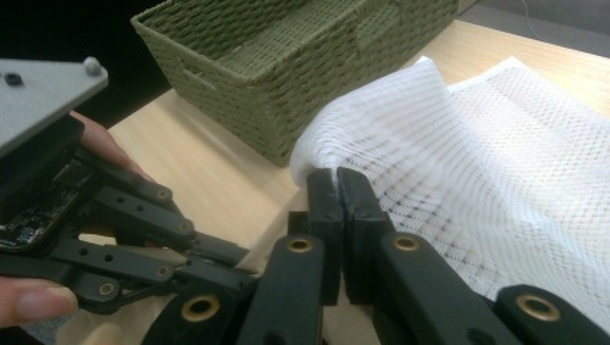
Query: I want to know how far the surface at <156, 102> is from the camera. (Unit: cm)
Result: Around 48.6 centimetres
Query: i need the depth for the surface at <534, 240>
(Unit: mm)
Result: Around 247 millimetres
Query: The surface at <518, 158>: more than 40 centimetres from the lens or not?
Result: No
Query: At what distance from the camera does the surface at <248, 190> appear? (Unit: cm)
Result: Around 35.1 centimetres
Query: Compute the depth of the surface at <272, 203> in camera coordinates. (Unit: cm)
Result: Around 33.5 centimetres
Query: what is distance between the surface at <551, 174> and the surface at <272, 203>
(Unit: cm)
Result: Around 27.2 centimetres
